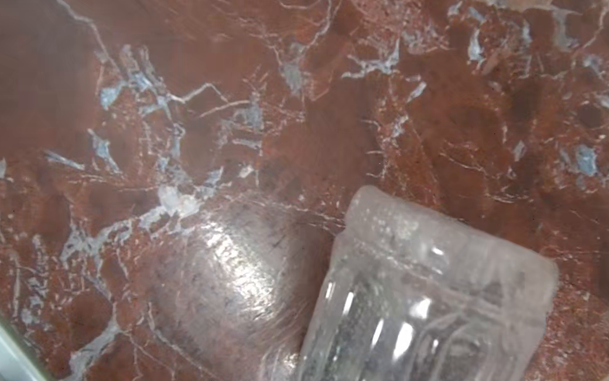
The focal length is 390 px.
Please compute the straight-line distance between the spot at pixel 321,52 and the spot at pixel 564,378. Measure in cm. 14.8 centimetres
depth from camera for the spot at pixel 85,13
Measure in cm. 15.5 centimetres
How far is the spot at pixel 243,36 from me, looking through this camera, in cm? 14.7 centimetres
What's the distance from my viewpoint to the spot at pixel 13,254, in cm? 16.3 centimetres
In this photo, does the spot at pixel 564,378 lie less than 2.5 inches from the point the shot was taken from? no
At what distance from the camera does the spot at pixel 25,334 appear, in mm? 164 millimetres
